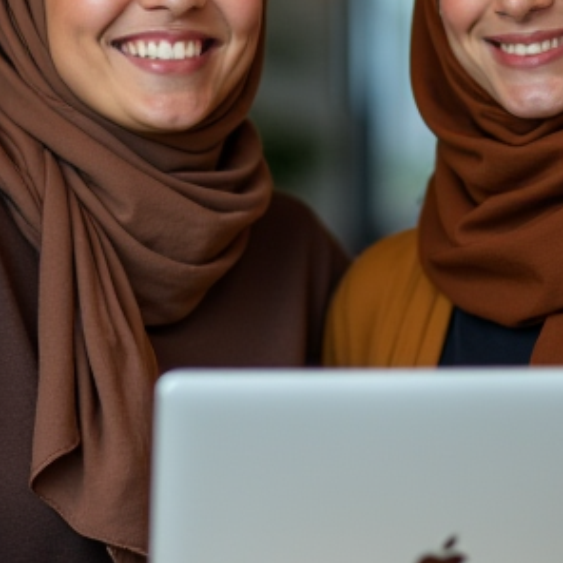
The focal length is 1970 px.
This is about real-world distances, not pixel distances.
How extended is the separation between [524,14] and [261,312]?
46 centimetres

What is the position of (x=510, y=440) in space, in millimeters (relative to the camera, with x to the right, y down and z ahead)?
(167, 116, 1442)

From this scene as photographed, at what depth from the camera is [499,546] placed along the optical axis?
1.46 meters

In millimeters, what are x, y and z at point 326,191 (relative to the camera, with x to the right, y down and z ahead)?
(218, -441, 9612)

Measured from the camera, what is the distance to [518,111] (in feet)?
7.15

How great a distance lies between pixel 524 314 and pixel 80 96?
21.1 inches

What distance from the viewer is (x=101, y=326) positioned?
6.48 feet

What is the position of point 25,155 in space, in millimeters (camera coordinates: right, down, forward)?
(-270, -134, 2084)

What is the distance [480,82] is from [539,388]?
87cm

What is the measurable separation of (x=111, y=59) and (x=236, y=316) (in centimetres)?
34

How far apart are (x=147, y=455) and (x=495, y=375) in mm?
610

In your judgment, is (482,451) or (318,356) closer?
(482,451)

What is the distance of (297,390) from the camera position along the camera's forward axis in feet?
4.66

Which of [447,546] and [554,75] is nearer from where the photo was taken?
[447,546]

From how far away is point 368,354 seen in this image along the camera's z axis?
2355 millimetres

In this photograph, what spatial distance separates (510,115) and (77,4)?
19.9 inches

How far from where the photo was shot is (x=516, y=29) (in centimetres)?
215

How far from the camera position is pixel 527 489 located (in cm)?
145

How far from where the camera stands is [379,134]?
959 centimetres

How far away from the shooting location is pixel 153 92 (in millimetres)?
2103

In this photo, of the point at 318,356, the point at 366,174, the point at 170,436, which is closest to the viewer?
the point at 170,436

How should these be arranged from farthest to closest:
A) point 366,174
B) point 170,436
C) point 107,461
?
point 366,174 → point 107,461 → point 170,436

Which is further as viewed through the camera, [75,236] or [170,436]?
[75,236]
